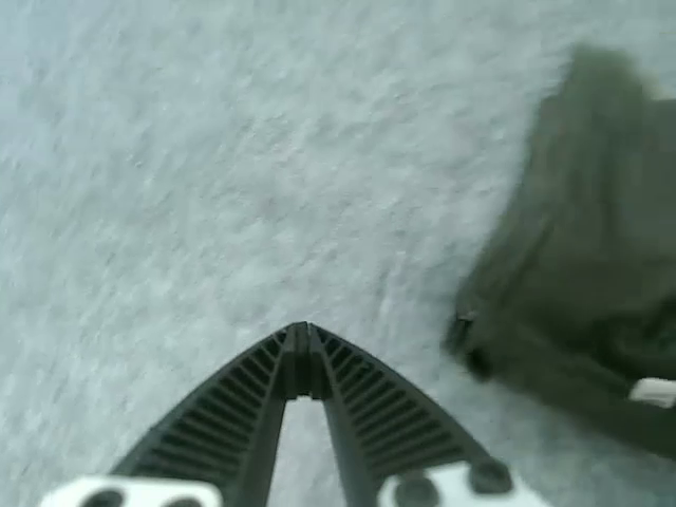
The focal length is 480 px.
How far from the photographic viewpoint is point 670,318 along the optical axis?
199 millimetres

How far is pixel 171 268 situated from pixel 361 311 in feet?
0.335

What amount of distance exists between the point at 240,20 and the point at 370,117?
97 millimetres

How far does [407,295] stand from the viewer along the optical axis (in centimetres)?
22.5

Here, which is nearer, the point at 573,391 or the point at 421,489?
the point at 421,489

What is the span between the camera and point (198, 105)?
0.863 feet

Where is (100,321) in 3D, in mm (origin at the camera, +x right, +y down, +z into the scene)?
(-123, 35, 250)

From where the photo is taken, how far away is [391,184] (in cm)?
23.6

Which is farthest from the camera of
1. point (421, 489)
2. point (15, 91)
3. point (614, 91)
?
point (15, 91)

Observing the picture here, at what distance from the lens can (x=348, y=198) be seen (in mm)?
239

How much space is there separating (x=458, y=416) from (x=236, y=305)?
11.7 cm

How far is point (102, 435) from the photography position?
239mm

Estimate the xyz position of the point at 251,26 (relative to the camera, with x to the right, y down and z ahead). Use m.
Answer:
(-0.047, -0.127, 0.266)

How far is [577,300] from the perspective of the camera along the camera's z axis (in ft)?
0.686

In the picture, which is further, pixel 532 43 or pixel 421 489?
pixel 532 43

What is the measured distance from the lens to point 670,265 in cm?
20.6

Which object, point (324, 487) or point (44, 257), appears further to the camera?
point (44, 257)

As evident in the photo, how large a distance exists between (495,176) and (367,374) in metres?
0.152

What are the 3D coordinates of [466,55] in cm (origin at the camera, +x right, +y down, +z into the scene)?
(6.5, -10.0, 24.1)

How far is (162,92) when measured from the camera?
268mm

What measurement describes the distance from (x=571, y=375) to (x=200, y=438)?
0.561 feet

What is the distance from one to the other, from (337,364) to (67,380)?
19.7 centimetres

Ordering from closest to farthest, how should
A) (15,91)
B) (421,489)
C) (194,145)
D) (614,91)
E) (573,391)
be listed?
1. (421,489)
2. (573,391)
3. (614,91)
4. (194,145)
5. (15,91)
